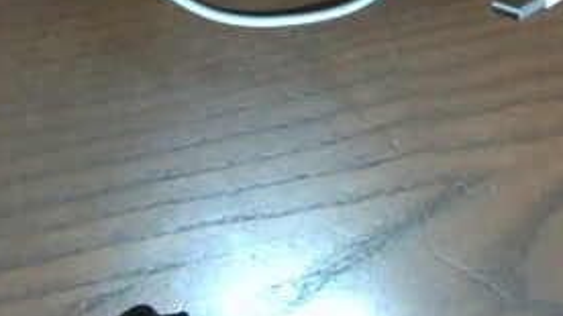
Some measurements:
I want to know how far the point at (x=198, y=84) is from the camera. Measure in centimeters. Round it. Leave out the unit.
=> 20
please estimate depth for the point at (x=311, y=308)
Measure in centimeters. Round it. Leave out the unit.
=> 22
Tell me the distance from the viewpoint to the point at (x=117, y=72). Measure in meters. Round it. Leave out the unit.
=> 0.20
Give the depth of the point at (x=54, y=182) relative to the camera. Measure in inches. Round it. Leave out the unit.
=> 8
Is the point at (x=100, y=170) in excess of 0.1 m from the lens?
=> yep
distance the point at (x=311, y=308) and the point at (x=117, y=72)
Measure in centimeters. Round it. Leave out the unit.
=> 9
